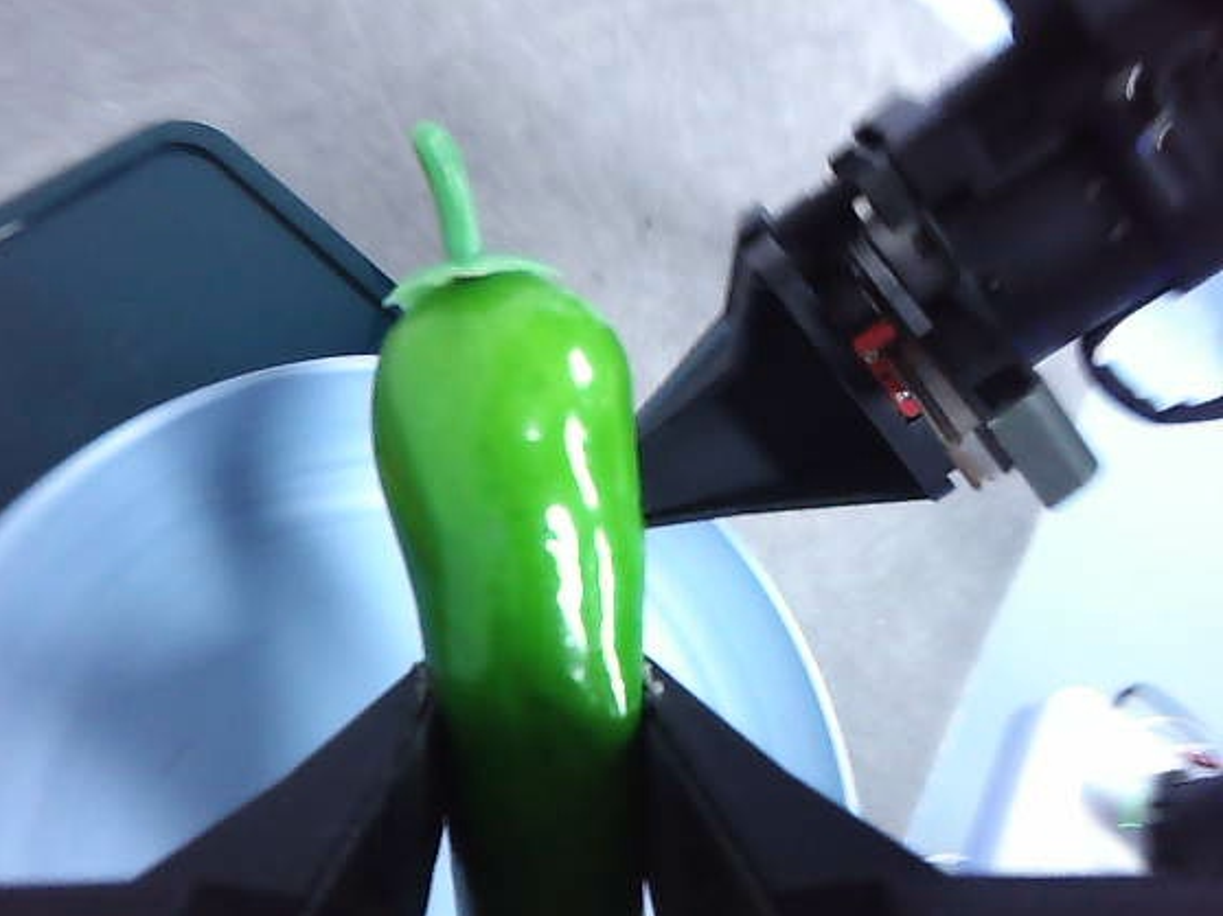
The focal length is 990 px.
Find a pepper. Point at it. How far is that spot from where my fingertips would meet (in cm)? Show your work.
Where the fingertips would meet: at (537, 688), depth ≈ 13.3 cm
Pepper: at (505, 397), depth ≈ 10.6 cm
Ahead = object depth − fingertip depth = 10.6 − 13.3 = -2.7 cm
Right of the fingertips ≈ -0.3 cm
Down from the fingertips ≈ -3.7 cm
Straight-line distance = √(ahead² + right² + down²) = √((-2.7)² + (-0.3)² + (-3.7)²) = 4.6 cm
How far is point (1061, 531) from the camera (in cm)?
50.7
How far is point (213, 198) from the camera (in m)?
0.413
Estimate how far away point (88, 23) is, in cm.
43.5
